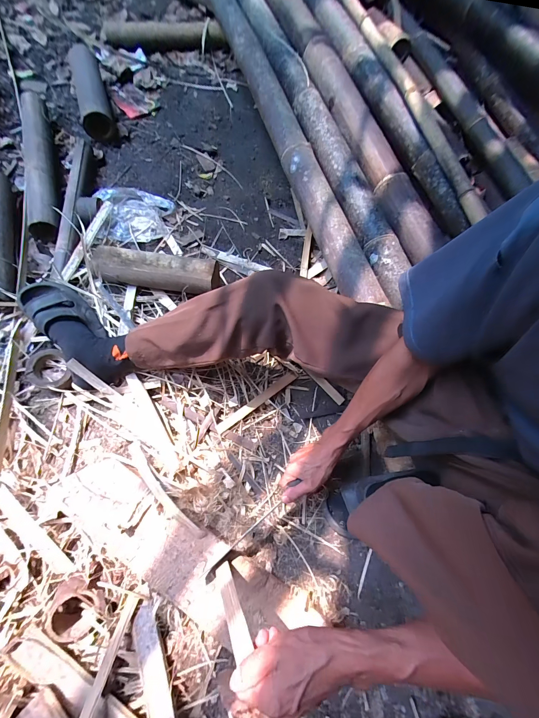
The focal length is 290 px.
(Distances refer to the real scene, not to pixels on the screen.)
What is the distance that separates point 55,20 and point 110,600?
72.83 inches

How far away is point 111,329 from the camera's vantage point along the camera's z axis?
0.661 m

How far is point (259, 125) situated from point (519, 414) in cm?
113.1

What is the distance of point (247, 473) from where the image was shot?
1.953 ft

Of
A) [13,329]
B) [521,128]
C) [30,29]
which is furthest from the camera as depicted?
[30,29]

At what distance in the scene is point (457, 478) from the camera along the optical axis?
364 mm

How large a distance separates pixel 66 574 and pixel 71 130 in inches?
46.98

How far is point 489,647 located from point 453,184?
856mm

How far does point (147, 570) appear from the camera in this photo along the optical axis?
0.501 m

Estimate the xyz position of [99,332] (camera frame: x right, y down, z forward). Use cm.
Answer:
(-38.0, -6.0, 64.1)

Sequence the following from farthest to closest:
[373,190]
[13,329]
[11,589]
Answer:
[373,190]
[13,329]
[11,589]

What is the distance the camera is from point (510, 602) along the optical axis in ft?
0.606

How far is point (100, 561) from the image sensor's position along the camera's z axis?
0.500 meters

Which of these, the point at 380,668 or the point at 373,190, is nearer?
the point at 380,668

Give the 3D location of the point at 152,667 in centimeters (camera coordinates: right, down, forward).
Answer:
(-19.3, 51.1, 47.3)

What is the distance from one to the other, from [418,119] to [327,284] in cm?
49.6

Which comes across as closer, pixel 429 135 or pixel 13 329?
pixel 13 329

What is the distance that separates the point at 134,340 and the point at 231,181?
0.635 metres

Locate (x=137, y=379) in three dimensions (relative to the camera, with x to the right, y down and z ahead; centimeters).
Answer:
(-28.1, 4.3, 60.7)

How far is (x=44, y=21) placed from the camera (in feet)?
3.441

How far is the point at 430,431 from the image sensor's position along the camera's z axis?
41.0cm

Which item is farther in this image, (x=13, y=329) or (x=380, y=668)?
(x=13, y=329)

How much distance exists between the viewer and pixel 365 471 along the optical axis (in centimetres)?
63.3
